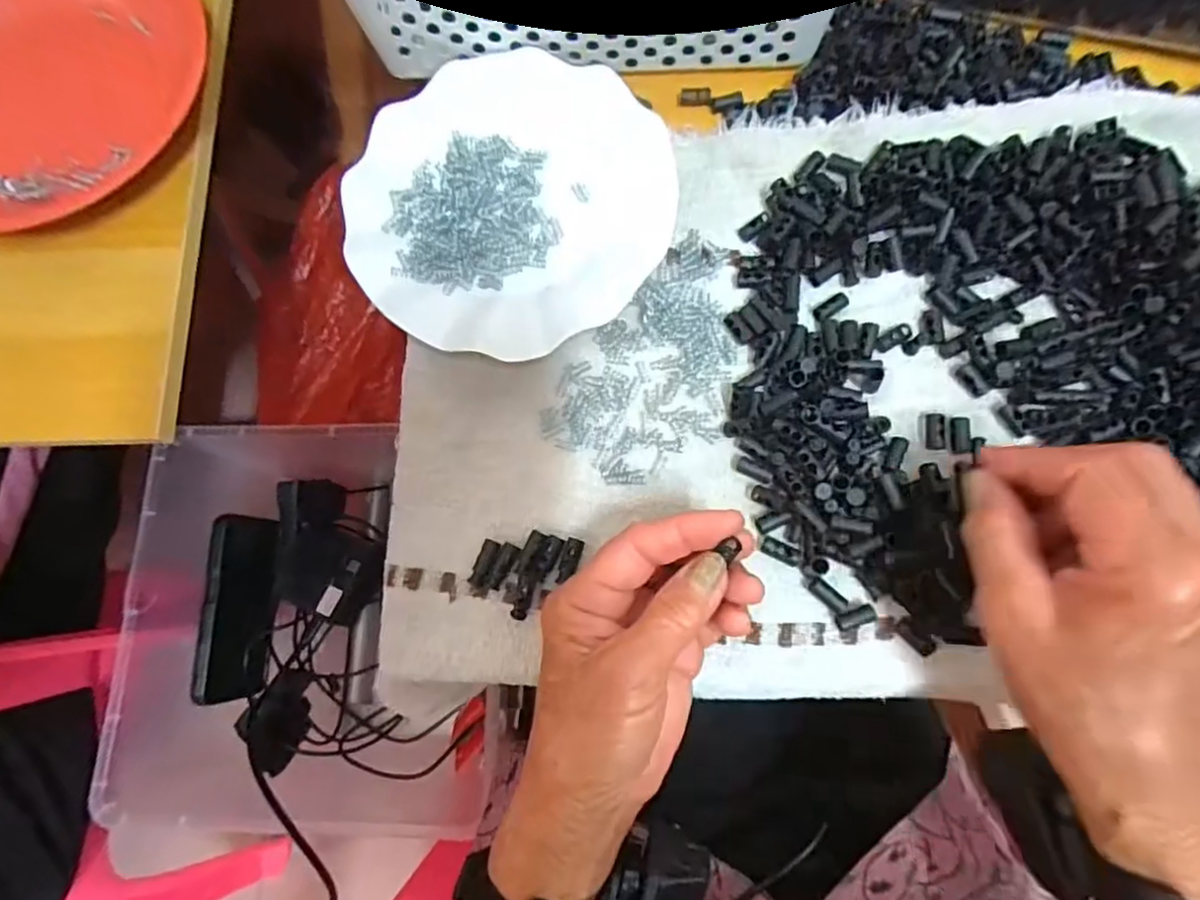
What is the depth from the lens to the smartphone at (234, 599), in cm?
57.0
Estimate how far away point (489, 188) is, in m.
0.335
